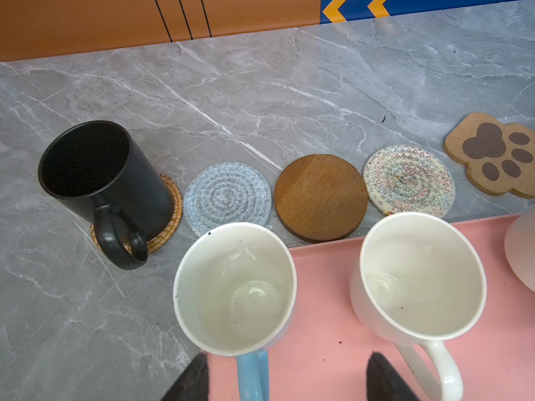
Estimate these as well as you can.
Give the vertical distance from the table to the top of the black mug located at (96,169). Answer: Approximately 0.101 metres.
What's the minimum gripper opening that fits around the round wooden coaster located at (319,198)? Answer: Approximately 0.108 metres.
